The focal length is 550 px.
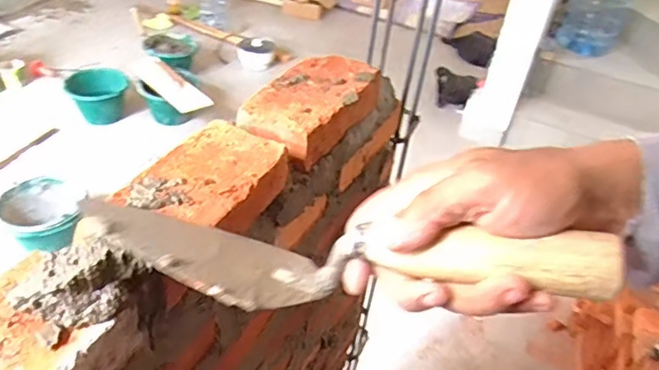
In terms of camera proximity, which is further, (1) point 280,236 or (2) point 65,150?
(2) point 65,150

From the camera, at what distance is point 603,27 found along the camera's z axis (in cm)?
252.0

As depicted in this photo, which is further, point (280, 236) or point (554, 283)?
point (280, 236)

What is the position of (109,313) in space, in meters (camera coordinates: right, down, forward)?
(-0.118, 0.069, 0.294)

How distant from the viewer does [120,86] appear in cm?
228.9

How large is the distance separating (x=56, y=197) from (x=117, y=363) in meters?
1.71

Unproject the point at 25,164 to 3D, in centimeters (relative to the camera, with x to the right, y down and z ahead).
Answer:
(-116.4, -7.8, 209.5)

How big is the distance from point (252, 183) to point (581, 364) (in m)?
1.55

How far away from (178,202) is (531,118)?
2369 millimetres

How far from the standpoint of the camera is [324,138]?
0.48 m

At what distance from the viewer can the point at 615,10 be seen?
98.84 inches

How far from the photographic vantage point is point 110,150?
2244 mm

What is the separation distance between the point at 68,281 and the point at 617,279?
0.873 ft

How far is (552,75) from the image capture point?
2447mm

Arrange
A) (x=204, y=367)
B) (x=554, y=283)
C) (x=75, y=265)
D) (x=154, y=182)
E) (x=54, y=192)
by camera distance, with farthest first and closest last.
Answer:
(x=54, y=192) > (x=204, y=367) > (x=154, y=182) > (x=75, y=265) > (x=554, y=283)

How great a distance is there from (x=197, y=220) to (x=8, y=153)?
6.864ft

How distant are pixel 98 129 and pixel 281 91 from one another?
2013 mm

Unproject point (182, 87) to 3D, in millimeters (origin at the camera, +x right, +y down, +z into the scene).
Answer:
(-608, -402, 2259)

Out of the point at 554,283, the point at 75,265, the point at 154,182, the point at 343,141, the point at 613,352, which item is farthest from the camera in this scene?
the point at 613,352

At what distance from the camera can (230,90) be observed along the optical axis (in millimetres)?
2719

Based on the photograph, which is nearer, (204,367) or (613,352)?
(204,367)

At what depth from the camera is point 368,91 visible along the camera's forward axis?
545 millimetres

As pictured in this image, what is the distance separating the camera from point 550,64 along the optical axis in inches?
94.34
